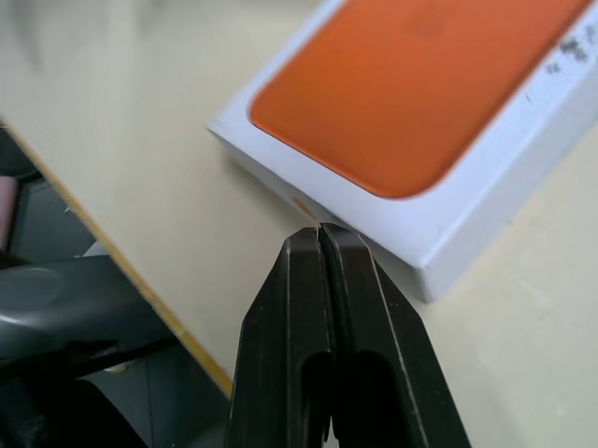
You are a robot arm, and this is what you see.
Next, the distance between point (121, 193) and point (71, 309). Give it in centimetres. No need to be exact.
about 18 centimeters
Next, the distance between point (347, 302) and point (143, 233). Give it in centimetres. No need to be exact.
about 14 centimeters
Next, the distance between point (260, 123) and point (426, 302). Give it in centimetres. No need to be exact.
about 8 centimeters
